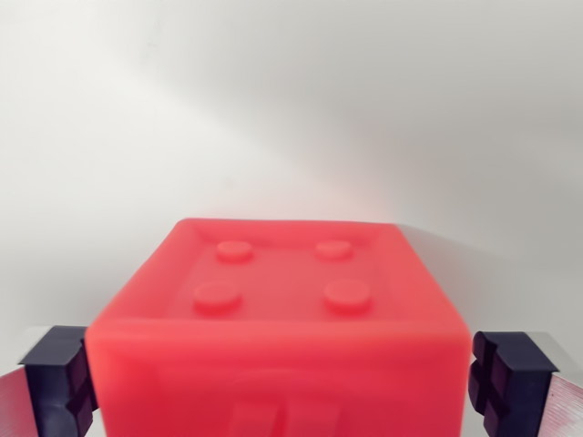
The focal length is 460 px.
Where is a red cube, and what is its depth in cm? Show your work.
Location: (253, 328)
Edges: (89, 328), (465, 328)
Size in pixels = 465 − 89 = 376 px
Real size ≈ 5.5 cm
Distance = focal length × real size ÷ size in pixels = 460 × 5.5 ÷ 376 = 6.7 cm
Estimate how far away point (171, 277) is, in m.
0.084
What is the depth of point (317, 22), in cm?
10.1
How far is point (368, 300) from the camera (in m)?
0.075
